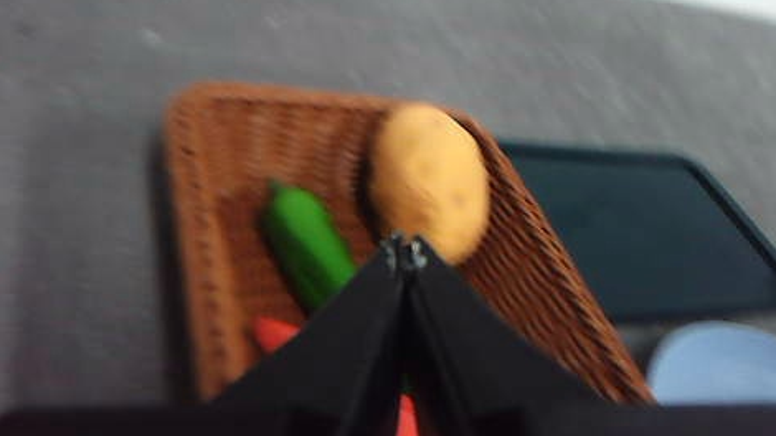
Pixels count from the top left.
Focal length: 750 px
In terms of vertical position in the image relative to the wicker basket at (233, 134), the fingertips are further down.
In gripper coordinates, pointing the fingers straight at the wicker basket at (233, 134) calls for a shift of 9.3 cm left and 8.2 cm down.
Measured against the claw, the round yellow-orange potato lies right.
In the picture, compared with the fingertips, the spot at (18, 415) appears lower.
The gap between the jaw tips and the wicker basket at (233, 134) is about 29.4 cm.
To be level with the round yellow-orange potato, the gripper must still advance 25.5 cm.
